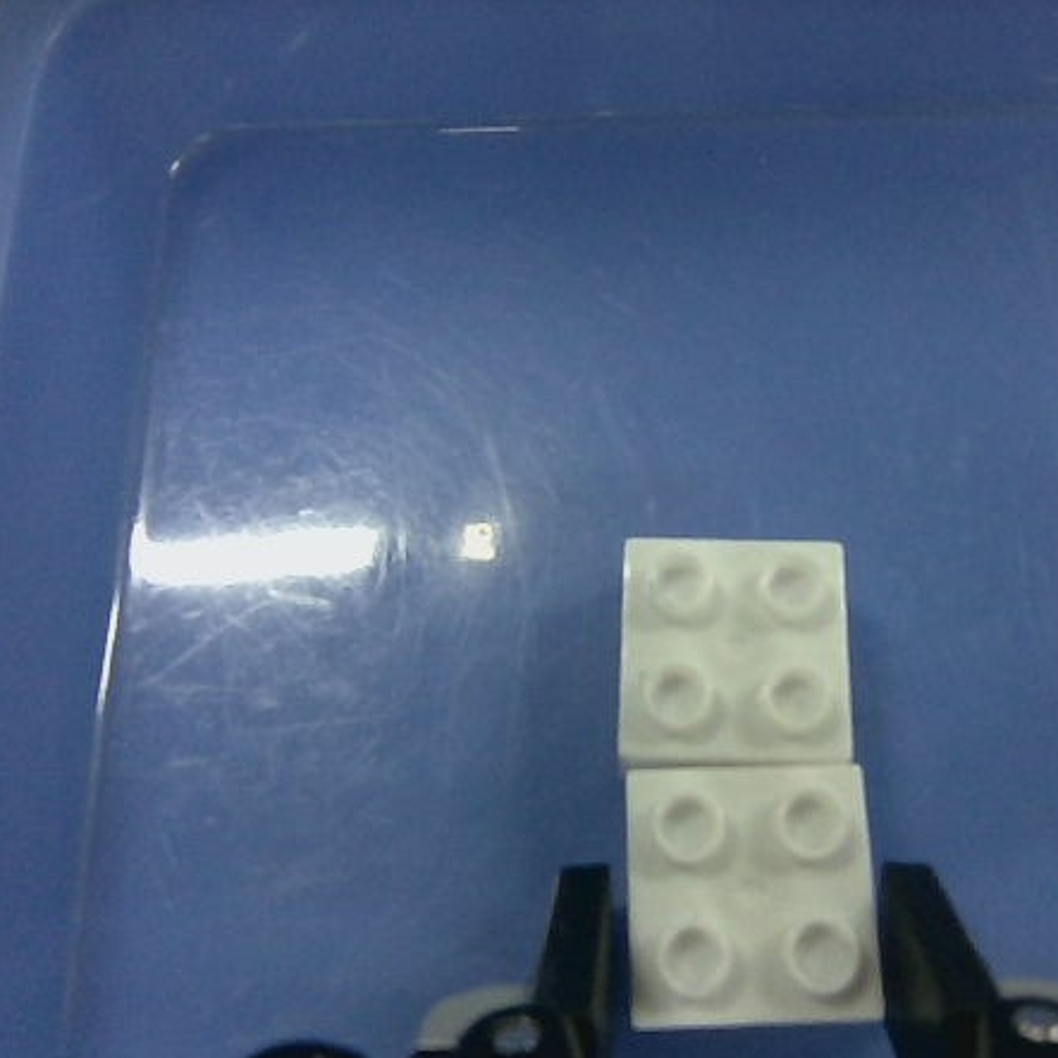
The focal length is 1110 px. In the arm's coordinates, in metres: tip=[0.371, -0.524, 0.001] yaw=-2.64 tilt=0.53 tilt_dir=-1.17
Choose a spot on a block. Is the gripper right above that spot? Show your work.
Block: pixel (751, 908)
Spot straight below the gripper: (745, 932)
Error right in the image ~ -0.002 m
Error up in the image ~ 0.001 m
Image right, in the arm's axes = (cos(yaw), sin(yaw)) = (cos(-2.64), sin(-2.64)) = (-0.877, -0.481)
Image up, in the arm's axes = (-sin(yaw), cos(yaw)) = (0.481, -0.877)
Move = error right * image right + error up * image up = -0.002 * (-0.877, -0.481) + 0.001 * (0.481, -0.877) = (0.002, 0.000) m
Goal = tip + move = (0.371, -0.524) + (0.002, 0.000) = (0.373, -0.524) m
Length of the move = sqrt(0.002**2 + 0.000**2) = 0.002 m
Lined up (within 0.02 m)? 0.002 < 0.02, so yes
